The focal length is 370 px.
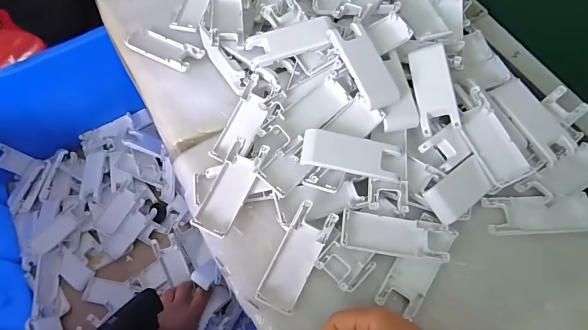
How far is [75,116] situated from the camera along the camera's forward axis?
27.26 inches

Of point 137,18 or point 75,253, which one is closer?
point 137,18

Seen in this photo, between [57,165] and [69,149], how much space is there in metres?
0.039

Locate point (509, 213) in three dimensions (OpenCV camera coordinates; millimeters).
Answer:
(220, 50, 379)

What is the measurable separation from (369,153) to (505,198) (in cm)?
15.2

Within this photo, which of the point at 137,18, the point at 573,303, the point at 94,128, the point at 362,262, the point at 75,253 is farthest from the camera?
the point at 94,128

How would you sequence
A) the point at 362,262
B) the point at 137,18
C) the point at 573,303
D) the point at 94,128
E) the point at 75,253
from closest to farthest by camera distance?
the point at 362,262 → the point at 573,303 → the point at 137,18 → the point at 75,253 → the point at 94,128

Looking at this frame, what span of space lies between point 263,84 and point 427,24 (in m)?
0.211

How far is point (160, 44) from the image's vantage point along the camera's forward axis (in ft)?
1.565

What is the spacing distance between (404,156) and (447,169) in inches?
1.76

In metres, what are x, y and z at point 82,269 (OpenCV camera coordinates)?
(-0.366, 0.180, 0.642)

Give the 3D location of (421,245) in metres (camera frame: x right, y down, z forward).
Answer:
(0.126, 0.080, 0.365)

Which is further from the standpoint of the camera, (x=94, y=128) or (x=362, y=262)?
(x=94, y=128)

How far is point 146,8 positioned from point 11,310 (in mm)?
508

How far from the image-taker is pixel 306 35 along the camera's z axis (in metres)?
0.418

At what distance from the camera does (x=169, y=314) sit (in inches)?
21.07

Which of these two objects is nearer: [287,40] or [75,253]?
[287,40]

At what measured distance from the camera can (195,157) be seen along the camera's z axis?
42.6 cm

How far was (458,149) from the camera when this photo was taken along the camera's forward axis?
393mm

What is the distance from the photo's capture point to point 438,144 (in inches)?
15.65

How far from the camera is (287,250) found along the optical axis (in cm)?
36.4

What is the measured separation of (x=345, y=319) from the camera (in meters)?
0.323

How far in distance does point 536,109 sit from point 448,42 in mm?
119
